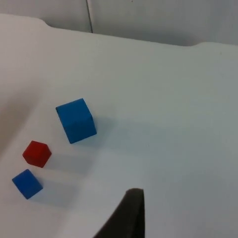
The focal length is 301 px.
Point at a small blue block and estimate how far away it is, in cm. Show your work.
Position in the image: (26, 184)
Edge pixels: (20, 173), (35, 194)
Size in the image = sqrt((35 - 20)^2 + (194 - 173)^2) = 26 px
True size ≈ 3.9 cm
Distance = focal length * true size / size in the image = 301 * 3.9 / 26 = 45.1 cm
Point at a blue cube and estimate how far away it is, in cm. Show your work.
Position in the image: (76, 120)
Edge pixels: (69, 102), (84, 139)
Size in the image = sqrt((84 - 69)^2 + (139 - 102)^2) = 40 px
True size ≈ 6.8 cm
Distance = focal length * true size / size in the image = 301 * 6.8 / 40 = 51.2 cm
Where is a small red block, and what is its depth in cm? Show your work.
Position in the image: (37, 153)
Edge pixels: (30, 164), (44, 143)
Size in the image = sqrt((44 - 30)^2 + (164 - 143)^2) = 25 px
True size ≈ 4.1 cm
Distance = focal length * true size / size in the image = 301 * 4.1 / 25 = 49.4 cm
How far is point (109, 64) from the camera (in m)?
0.664
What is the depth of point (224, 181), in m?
0.498
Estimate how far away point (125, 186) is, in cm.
48.7
